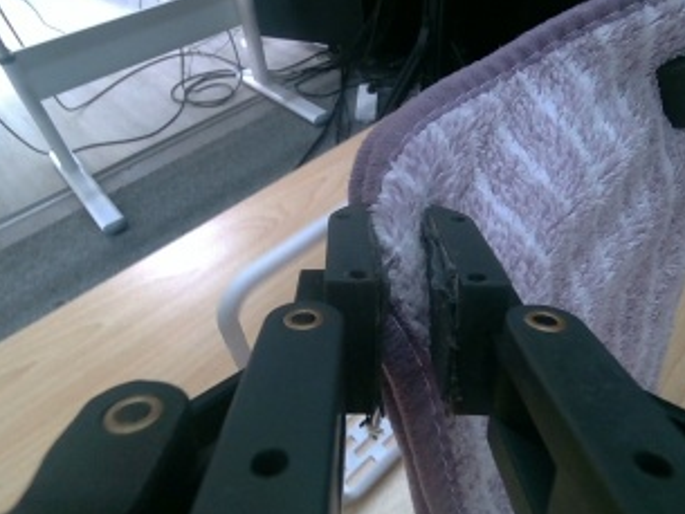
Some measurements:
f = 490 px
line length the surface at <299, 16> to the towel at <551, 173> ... 192 cm
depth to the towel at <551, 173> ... 13 cm
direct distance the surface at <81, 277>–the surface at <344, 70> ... 117 cm
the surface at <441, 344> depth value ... 9 cm
